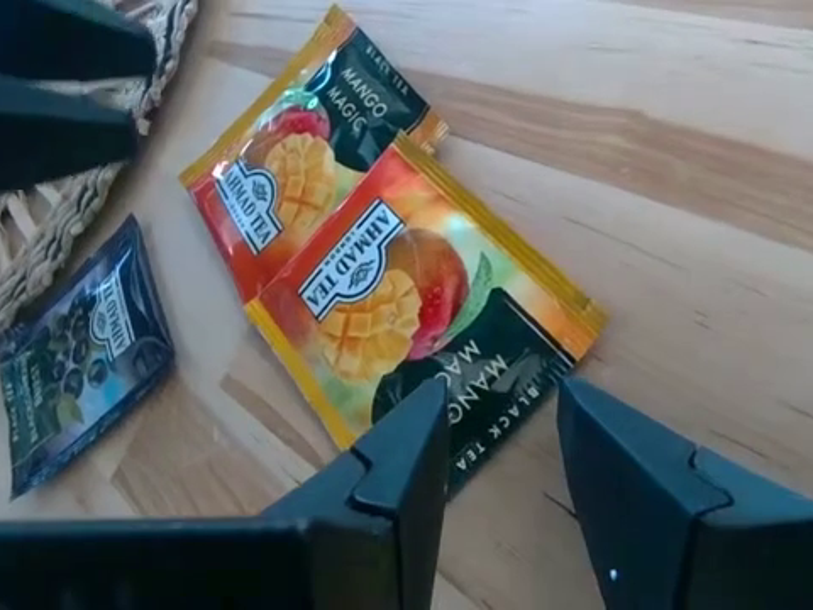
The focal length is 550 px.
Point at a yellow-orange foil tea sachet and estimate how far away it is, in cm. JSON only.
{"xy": [414, 297], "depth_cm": 13.1}
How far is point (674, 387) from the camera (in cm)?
10.4
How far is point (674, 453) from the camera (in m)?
0.073
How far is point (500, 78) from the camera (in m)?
0.139
